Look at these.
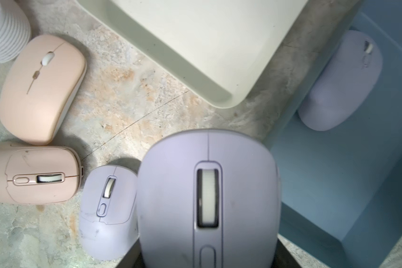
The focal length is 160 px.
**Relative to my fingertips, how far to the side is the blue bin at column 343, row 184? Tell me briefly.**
Probably 7.4 inches to the right.

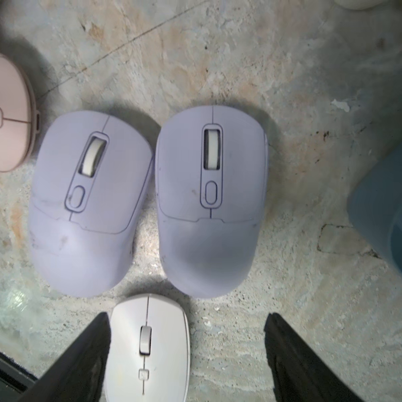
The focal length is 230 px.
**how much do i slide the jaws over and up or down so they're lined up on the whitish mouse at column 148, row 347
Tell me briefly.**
Roughly 0.9 inches to the left and 2.2 inches down.

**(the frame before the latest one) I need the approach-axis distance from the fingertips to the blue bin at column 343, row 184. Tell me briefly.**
4.3 inches.

